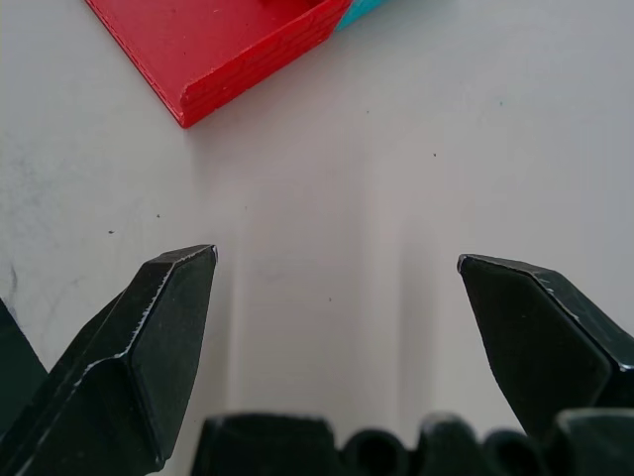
distance from camera to the spot at column 188, row 189 (m) = 0.14
depth to the spot at column 268, row 358 (m) = 0.14
foreground pick, the spot at column 358, row 244 vs the spot at column 61, row 374 = spot at column 61, row 374
the spot at column 111, row 221 camera depth (m) = 0.13
the spot at column 87, row 197 distance to camera (m) = 0.13
